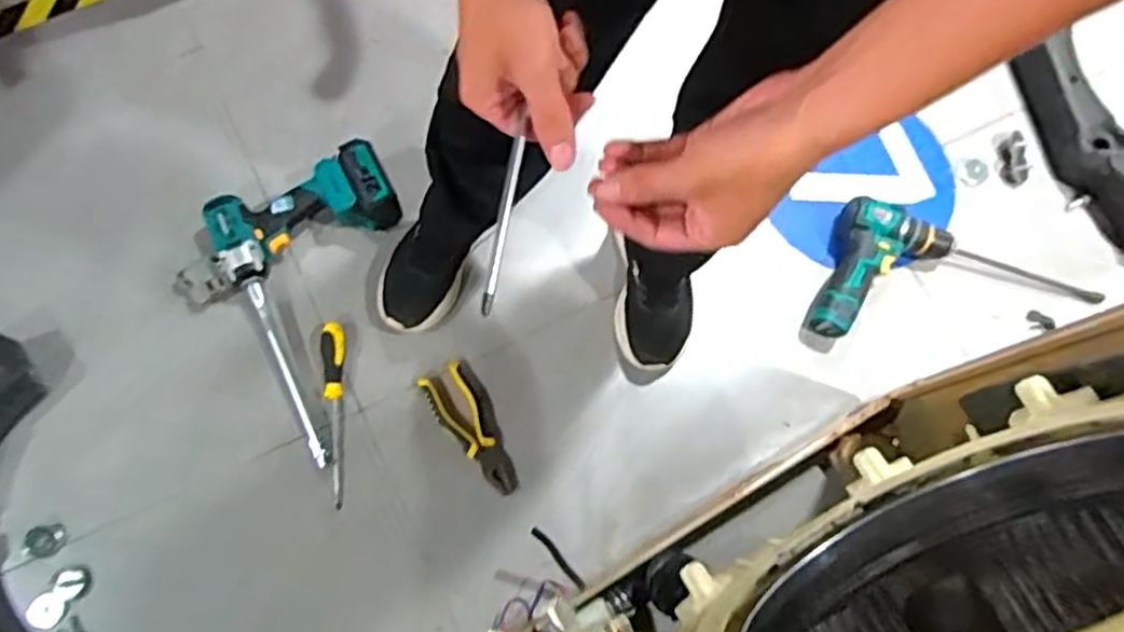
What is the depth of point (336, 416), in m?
0.983
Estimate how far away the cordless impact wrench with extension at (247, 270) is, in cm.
101.7
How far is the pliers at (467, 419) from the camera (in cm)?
99.8
